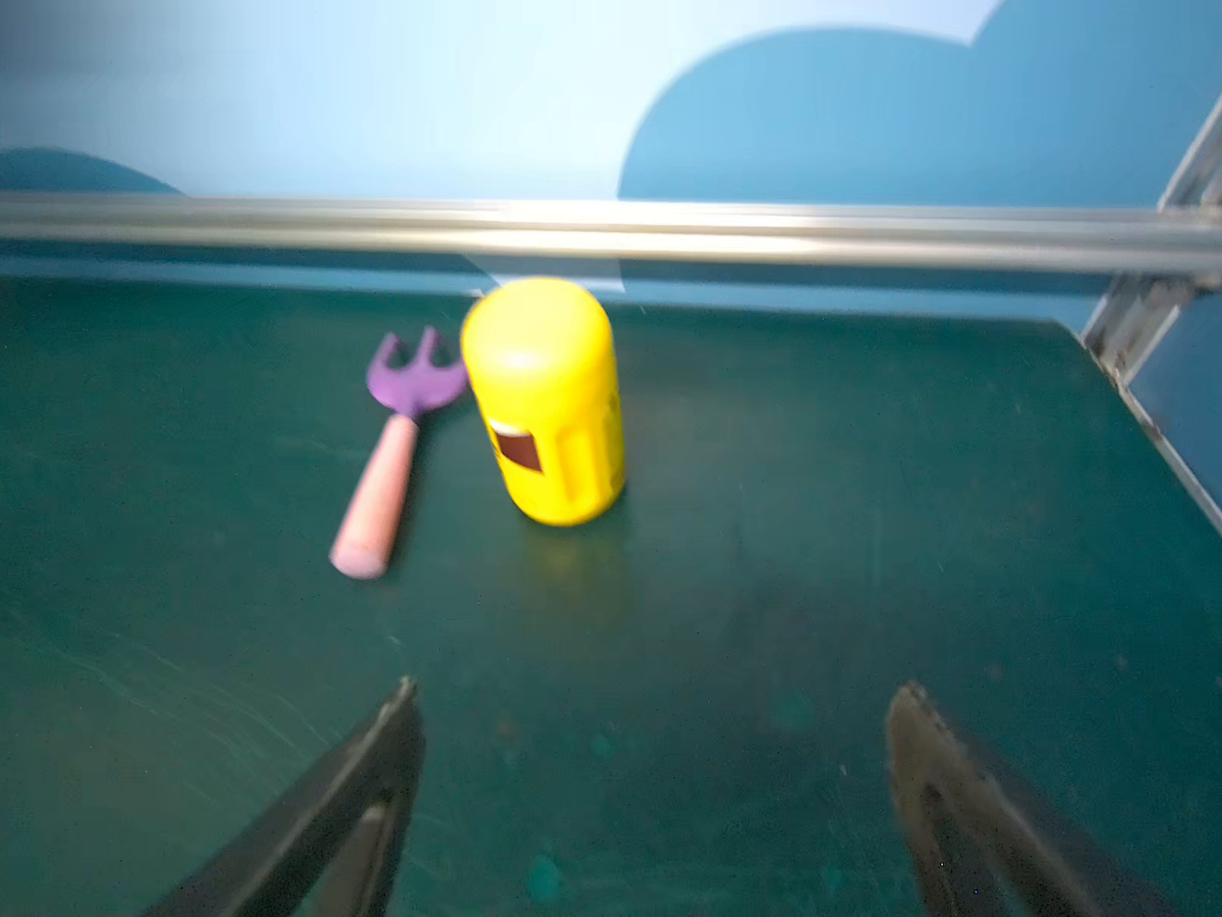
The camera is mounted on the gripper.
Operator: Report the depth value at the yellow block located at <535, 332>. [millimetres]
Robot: 254 mm
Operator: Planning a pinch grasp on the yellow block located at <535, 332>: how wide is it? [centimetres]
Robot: 6.9 cm
